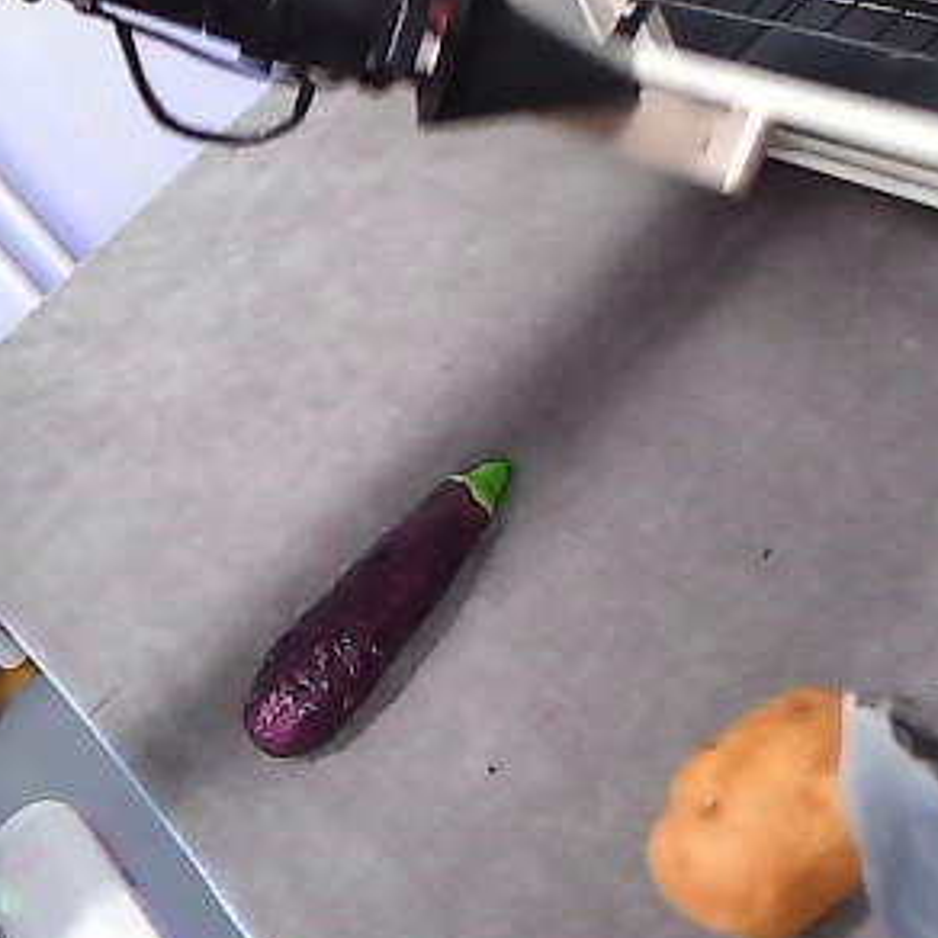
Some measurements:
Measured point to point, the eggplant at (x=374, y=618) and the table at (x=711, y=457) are 16.1 centimetres apart.
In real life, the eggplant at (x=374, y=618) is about 17.2 centimetres long.
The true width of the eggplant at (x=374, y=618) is 4.0 centimetres.
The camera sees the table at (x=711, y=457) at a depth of 62.5 centimetres.
